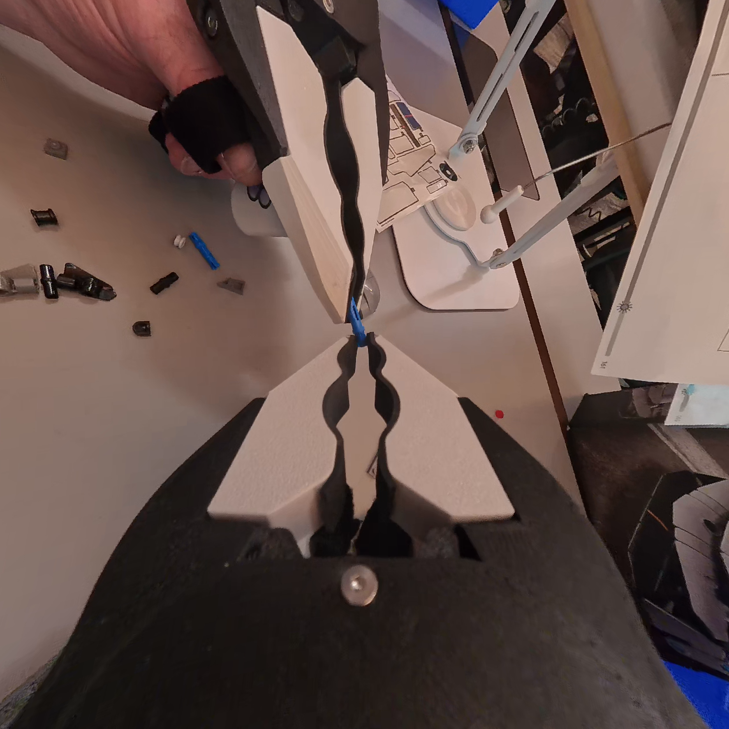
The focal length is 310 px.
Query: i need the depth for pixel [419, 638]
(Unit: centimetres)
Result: 4 centimetres
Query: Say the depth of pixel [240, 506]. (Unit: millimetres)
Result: 64 millimetres
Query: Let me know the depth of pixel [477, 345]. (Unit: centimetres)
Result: 31 centimetres
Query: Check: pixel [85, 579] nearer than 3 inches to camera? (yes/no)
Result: no
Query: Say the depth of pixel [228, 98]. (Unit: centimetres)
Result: 11 centimetres
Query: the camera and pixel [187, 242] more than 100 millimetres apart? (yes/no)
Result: yes
